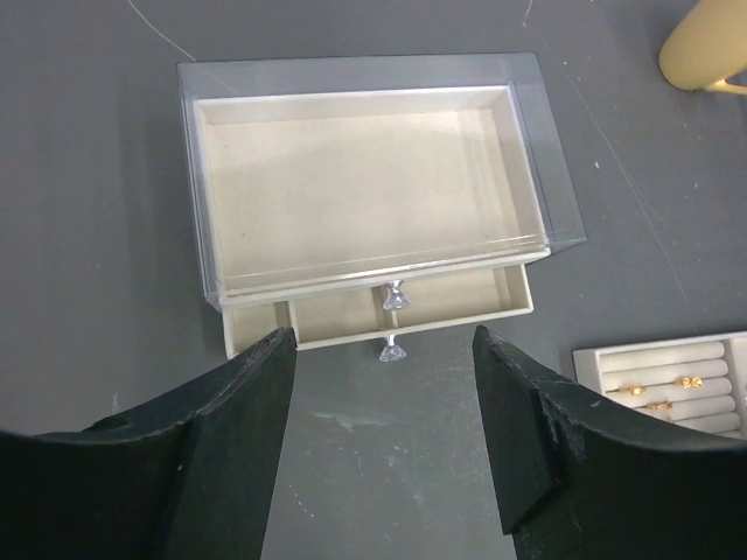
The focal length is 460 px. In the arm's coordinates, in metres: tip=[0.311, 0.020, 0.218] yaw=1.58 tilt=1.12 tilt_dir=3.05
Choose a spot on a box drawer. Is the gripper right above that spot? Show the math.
Box drawer: pixel (392, 347)
Spot straight below the gripper: (329, 369)
Offset right in the picture ≈ 0.044 m
Offset up in the picture ≈ 0.016 m
Picture right, in the arm's axes = (cos(yaw), sin(yaw)) = (cos(1.58), sin(1.58)) = (-0.009, 1.000)
Picture up, in the arm's axes = (-sin(yaw), cos(yaw)) = (-1.000, -0.009)
Move = offset right · picture right + offset up · picture up = 0.044 · (-0.009, 1.000) + 0.016 · (-1.000, -0.009) = (-0.016, 0.044) m
New position = tip + move = (0.311, 0.020) + (-0.016, 0.044) = (0.295, 0.064) m
Distance to move = √((-0.016)² + 0.044²) = 0.047 m
Lined up (within 0.02 m)? 0.047 ≥ 0.02, so no
